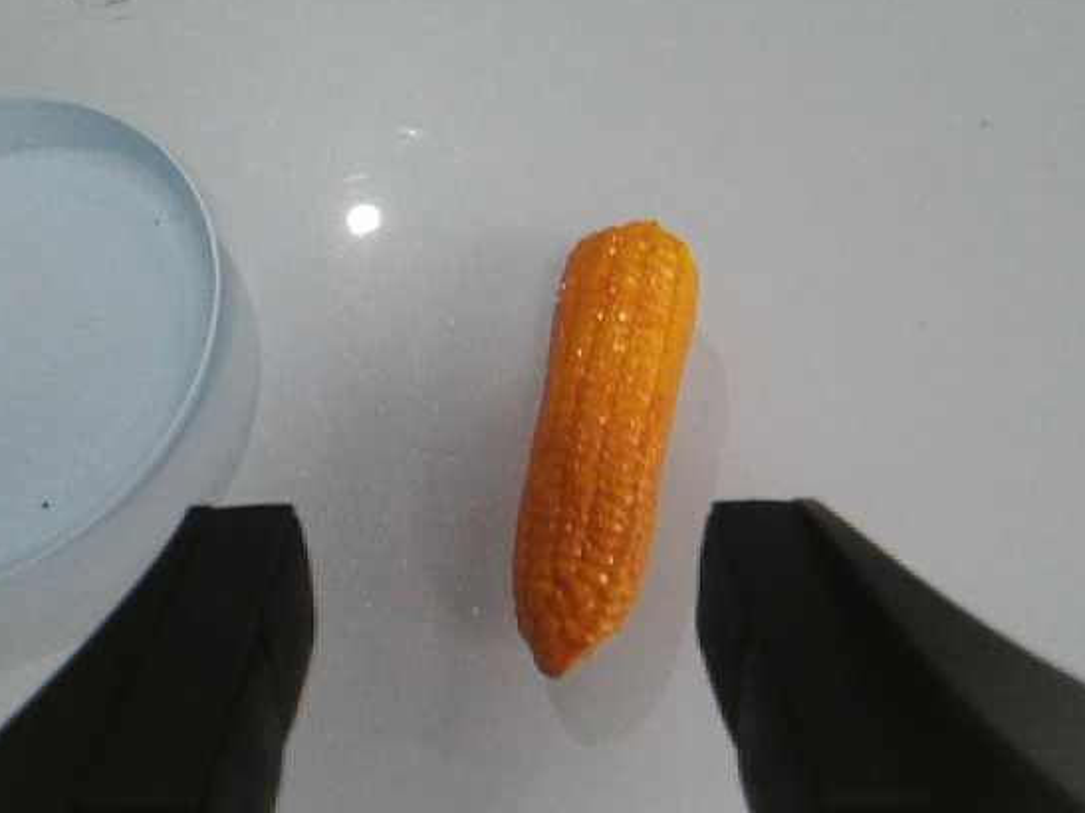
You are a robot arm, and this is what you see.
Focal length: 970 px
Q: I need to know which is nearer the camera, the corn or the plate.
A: corn
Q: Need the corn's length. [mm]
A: 137
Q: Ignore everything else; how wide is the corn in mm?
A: 39
